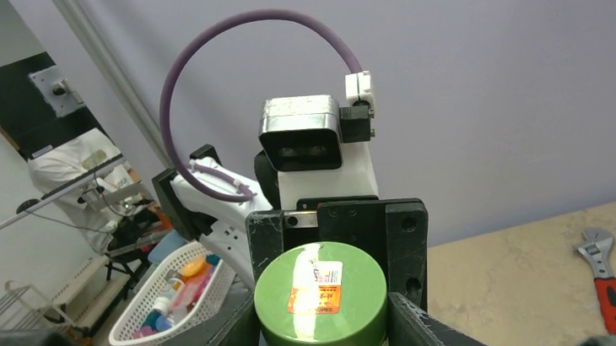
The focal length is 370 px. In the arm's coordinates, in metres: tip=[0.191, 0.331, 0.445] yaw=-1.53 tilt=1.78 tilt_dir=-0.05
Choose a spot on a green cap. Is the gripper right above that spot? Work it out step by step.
Green cap: at (320, 290)
Going straight down, the gripper lands: below the image
Gap right in the image ~ 0.003 m
Gap up in the image ~ -0.012 m (measured parallel to the ground, though from here the point appears above the landing spot)
Image right, in the arm's axes = (cos(yaw), sin(yaw)) = (cos(-1.53), sin(-1.53)) = (0.041, -0.999)
Image up, in the arm's axes = (-sin(yaw), cos(yaw)) = (0.999, 0.041)
Move = gap right * image right + gap up * image up = 0.003 * (0.041, -0.999) + (-0.012) * (0.999, 0.041) = (-0.012, -0.003) m
New position = tip + move = (0.191, 0.331) + (-0.012, -0.003) = (0.179, 0.328) m
Length of the move = sqrt((-0.012)**2 + (-0.003)**2) = 0.012 m
Lined up (within 0.02 m)? 0.012 < 0.02, so yes
